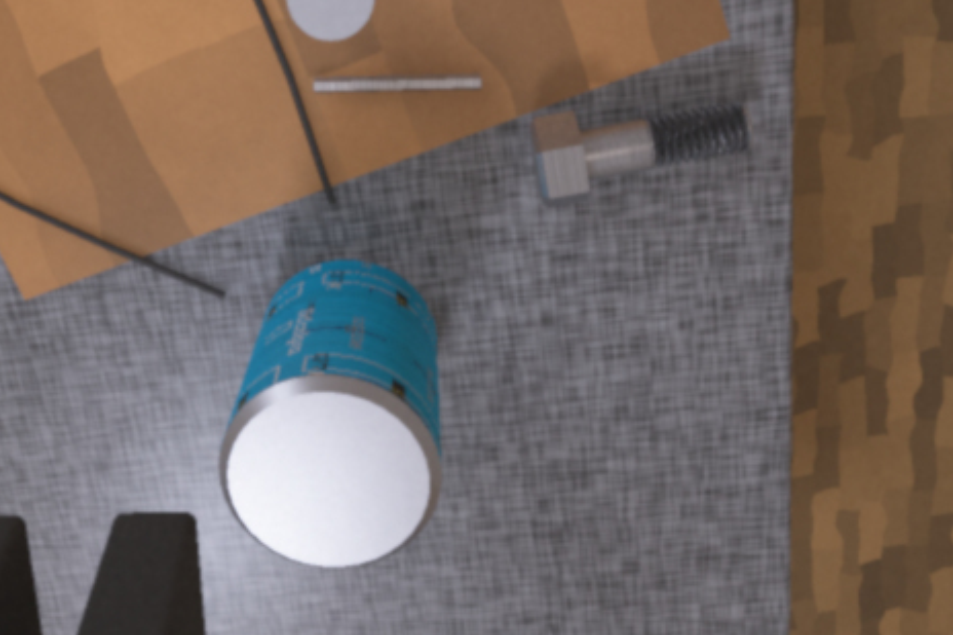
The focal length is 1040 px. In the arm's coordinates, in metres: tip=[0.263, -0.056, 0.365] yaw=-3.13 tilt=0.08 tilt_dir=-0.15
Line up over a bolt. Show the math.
Bolt: at (629, 146)
Going straight down, the gripper lands at: (322, 66)
Gap right in the picture ≈ 0.114 m
Gap up in the picture ≈ -0.025 m
Picture right, in the arm's axes = (cos(yaw), sin(yaw)) = (cos(-3.13), sin(-3.13)) = (-1.000, -0.012)
Picture up, in the arm's axes = (-sin(yaw), cos(yaw)) = (0.012, -1.000)
Move = gap right × picture right + gap up × picture up = 0.114 × (-1.000, -0.012) + (-0.025) × (0.012, -1.000) = (-0.114, 0.024) m
Goal = tip + move = (0.263, -0.056) + (-0.114, 0.024) = (0.149, -0.032) m
Length of the move = √((-0.114)² + 0.024²) = 0.116 m
Lined up before the move (within 0.02 m)? 0.116 ≥ 0.02, so no
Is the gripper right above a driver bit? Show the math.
Driver bit: at (397, 83)
Going straight down, the gripper lands at: (322, 66)
Gap right in the picture ≈ 0.030 m
Gap up in the picture ≈ -0.005 m
Picture right, in the arm's axes = (cos(yaw), sin(yaw)) = (cos(-3.13), sin(-3.13)) = (-1.000, -0.012)
Picture up, in the arm's axes = (-sin(yaw), cos(yaw)) = (0.012, -1.000)
Move = gap right × picture right + gap up × picture up = 0.030 × (-1.000, -0.012) + (-0.005) × (0.012, -1.000) = (-0.030, 0.005) m
Goal = tip + move = (0.263, -0.056) + (-0.030, 0.005) = (0.233, -0.051) m
Length of the move = √((-0.030)² + 0.005²) = 0.030 m
Lined up (within 0.02 m)? 0.030 ≥ 0.02, so no
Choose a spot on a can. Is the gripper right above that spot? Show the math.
Can: at (337, 420)
Going straight down, the gripper lands at: (322, 66)
Gap right in the picture ≈ 0.012 m
Gap up in the picture ≈ -0.092 m
Picture right, in the arm's axes = (cos(yaw), sin(yaw)) = (cos(-3.13), sin(-3.13)) = (-1.000, -0.012)
Picture up, in the arm's axes = (-sin(yaw), cos(yaw)) = (0.012, -1.000)
Move = gap right × picture right + gap up × picture up = 0.012 × (-1.000, -0.012) + (-0.092) × (0.012, -1.000) = (-0.013, 0.092) m
Goal = tip + move = (0.263, -0.056) + (-0.013, 0.092) = (0.250, 0.036) m
Length of the move = √((-0.013)² + 0.092²) = 0.093 m
Lined up (within 0.02 m)? 0.093 ≥ 0.02, so no
